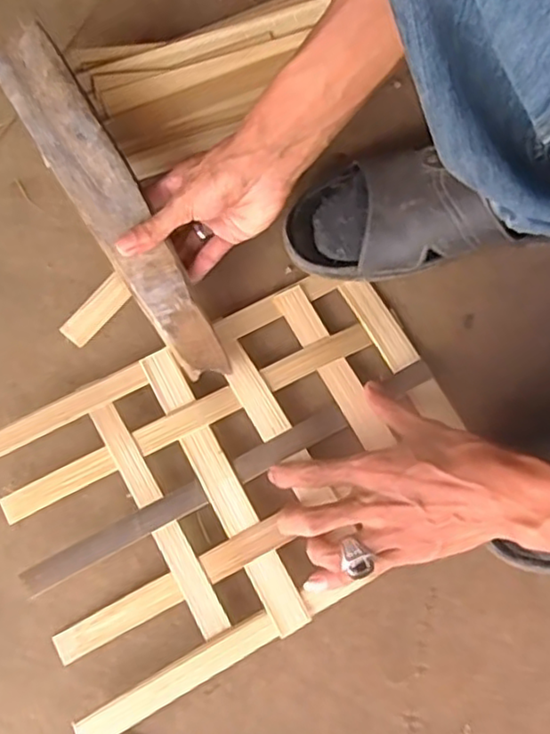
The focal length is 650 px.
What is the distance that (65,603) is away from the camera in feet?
1.556

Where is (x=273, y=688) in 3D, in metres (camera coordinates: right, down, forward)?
(-0.002, 0.224, 0.467)

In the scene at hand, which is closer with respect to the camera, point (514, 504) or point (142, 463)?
point (514, 504)

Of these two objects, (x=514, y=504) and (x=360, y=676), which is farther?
(x=360, y=676)

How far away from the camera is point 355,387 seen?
1.705ft

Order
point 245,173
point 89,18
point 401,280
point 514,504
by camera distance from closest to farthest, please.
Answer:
point 514,504 < point 245,173 < point 401,280 < point 89,18

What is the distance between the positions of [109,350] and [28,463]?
108 mm

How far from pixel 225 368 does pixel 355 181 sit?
0.194m

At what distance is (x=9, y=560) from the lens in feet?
1.577

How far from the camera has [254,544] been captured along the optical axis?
1.571 ft

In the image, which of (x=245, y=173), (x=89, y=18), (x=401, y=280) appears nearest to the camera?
(x=245, y=173)

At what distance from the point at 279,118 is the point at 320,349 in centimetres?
18.2

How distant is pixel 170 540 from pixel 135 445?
0.245 ft

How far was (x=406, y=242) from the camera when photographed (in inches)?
20.39

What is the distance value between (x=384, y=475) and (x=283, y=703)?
6.98 inches

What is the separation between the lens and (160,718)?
45.6cm

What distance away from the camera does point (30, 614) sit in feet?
1.546

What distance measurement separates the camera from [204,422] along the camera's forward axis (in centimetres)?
50.3

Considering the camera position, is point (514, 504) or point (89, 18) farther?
point (89, 18)

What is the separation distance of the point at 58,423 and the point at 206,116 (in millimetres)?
300

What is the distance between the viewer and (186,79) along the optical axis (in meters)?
0.571

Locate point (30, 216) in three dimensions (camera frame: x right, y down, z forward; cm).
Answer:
(-21.6, -13.3, 56.1)

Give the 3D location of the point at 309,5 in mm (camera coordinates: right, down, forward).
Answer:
(31, -328, 583)
